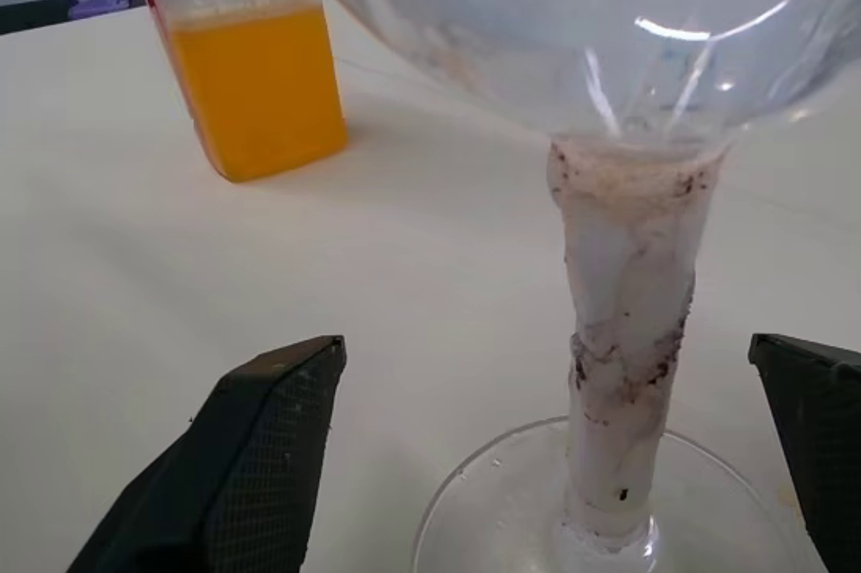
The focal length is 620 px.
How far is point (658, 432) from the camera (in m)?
0.09
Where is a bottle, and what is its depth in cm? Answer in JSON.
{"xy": [236, 5], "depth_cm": 23.4}
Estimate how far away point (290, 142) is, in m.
0.26
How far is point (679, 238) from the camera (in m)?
0.07
